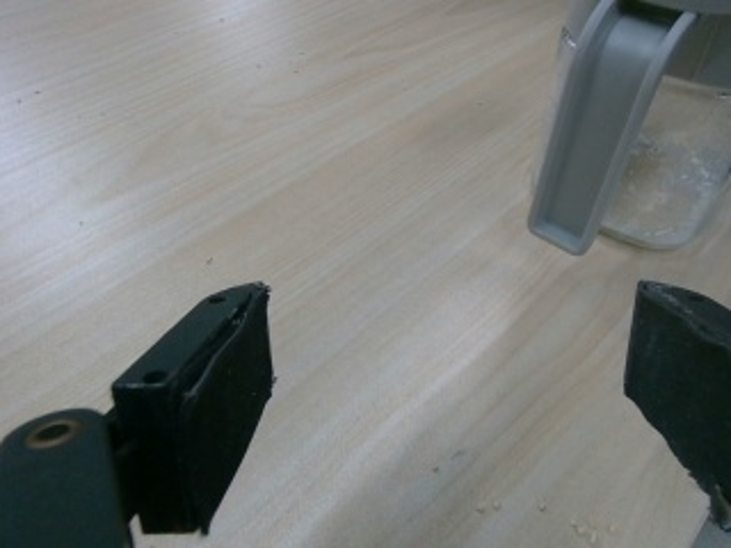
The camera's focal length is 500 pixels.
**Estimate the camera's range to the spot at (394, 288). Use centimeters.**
~18.2 cm.

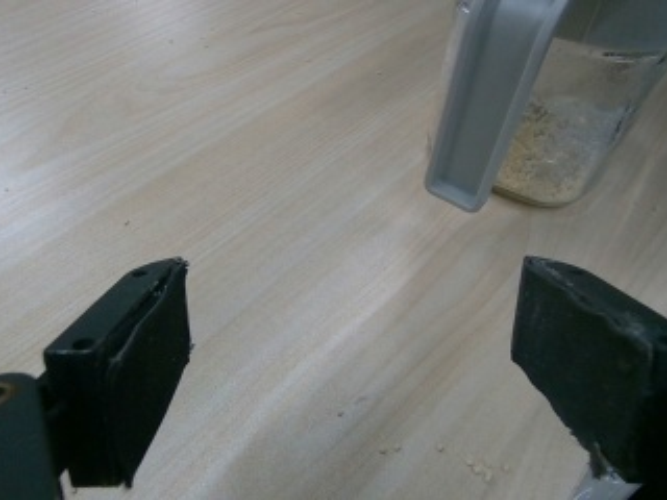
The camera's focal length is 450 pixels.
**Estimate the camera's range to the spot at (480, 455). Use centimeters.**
~13.1 cm.

